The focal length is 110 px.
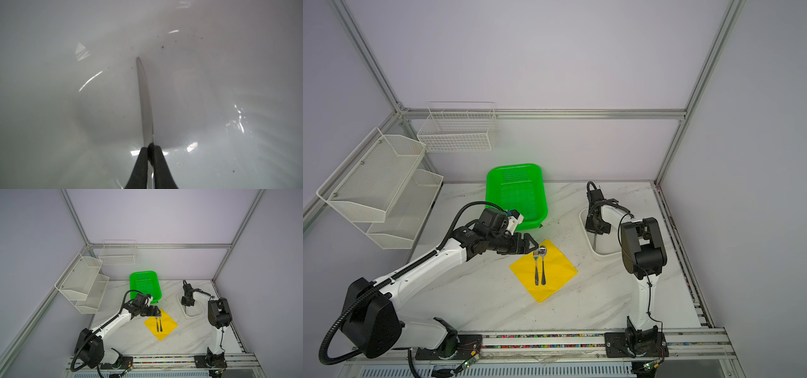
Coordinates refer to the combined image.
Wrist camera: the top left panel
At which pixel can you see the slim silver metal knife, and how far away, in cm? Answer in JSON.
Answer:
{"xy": [145, 101], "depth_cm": 9.2}

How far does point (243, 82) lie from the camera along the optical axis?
8.4 cm

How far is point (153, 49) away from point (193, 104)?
0.054 m

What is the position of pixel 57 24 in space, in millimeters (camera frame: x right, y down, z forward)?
(-71, -49, 82)

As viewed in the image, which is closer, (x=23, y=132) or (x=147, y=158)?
(x=147, y=158)

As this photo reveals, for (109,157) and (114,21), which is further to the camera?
(109,157)

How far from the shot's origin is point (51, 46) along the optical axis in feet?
0.279

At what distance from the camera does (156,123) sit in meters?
0.095

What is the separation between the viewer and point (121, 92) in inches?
3.58

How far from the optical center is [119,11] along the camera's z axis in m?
0.078

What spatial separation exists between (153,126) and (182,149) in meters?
0.034

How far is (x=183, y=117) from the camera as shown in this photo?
0.307ft

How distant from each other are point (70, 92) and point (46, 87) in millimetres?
21

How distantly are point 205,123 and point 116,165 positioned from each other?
9.2 cm

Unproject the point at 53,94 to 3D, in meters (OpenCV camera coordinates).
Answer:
(-0.084, 0.002, 0.093)

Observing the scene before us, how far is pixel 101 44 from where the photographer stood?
8.4 cm

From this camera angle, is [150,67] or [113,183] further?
[113,183]

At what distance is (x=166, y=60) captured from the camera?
8.5 cm
